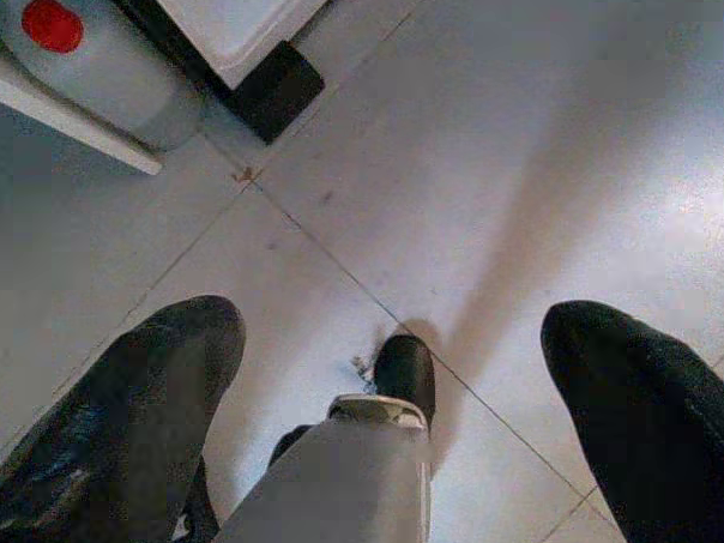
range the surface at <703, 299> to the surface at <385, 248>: 38.8 cm
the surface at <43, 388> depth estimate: 68.1 cm
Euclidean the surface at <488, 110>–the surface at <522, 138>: 5.5 cm
